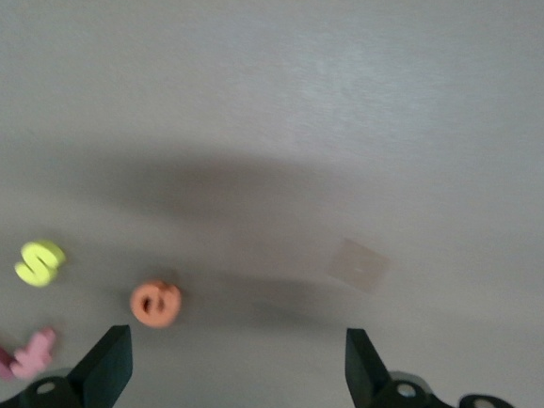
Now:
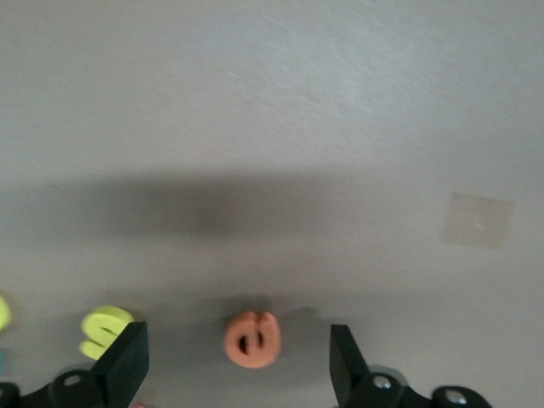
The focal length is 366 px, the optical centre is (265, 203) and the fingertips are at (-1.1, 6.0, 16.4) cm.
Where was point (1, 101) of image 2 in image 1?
[9, 52]
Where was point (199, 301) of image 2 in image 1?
[122, 259]
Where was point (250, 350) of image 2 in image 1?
[151, 311]
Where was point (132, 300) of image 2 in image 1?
[69, 242]
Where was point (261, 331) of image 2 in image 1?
[163, 298]
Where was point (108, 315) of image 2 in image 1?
[46, 249]
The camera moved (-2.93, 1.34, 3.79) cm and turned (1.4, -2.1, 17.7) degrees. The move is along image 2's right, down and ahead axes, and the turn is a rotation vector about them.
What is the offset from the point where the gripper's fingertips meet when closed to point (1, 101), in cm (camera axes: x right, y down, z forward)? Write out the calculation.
Match in image 1: (9, 52)
Lens distortion: small
With the camera's turn undone = (9, 52) rotated by (-1.4, 2.1, -17.7) degrees = (-1, 146)
Disparity in y = 146 - 101 = 45 px
Pixels from centre = 146 - 203 = -57 px
Depth = (focal length × move down - pixels from centre × move ahead) / disparity = (366 × 1.34 - (-57) × 3.79) / 45 = (490.44 - (-216.03)) / 45 = 706.47 / 45 = 15.7 cm
Right of the camera ≈ -11.5 cm
Down from the camera ≈ -4.5 cm
Offset = (right, down, depth) - fingertips = (-11.5, -4.5, 15.7) - (-1.1, 6.0, 16.4) = (-10.4, -10.5, -0.7) cm
Between the fingers? no
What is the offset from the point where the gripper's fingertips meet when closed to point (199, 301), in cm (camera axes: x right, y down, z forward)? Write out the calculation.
Match in image 1: (122, 259)
Lens distortion: small
With the camera's turn undone = (122, 259) rotated by (-1.4, 2.1, -17.7) degrees = (161, 306)
Disparity in x = 161 - 199 = -38 px
Pixels from centre = 161 - 265 = -104 px
Depth = (focal length × move right - pixels from centre × move ahead) / disparity = (366 × (-2.93) - (-104) × 3.79) / (-38) = (-1072.38 - (-394.16)) / (-38) = -678.22 / (-38) = 17.8 cm
Right of the camera = (x - centre x) × depth / focal length = (199 - 265) × 17.8 / 366 = -3.2 cm
Down from the camera = (y - centre y) × depth / focal length = (301 - 203) × 17.8 / 366 = 4.8 cm
Offset = (right, down, depth) - fingertips = (-3.2, 4.8, 17.8) - (-1.1, 6.0, 16.4) = (-2.1, -1.2, 1.4) cm
Between the fingers? no
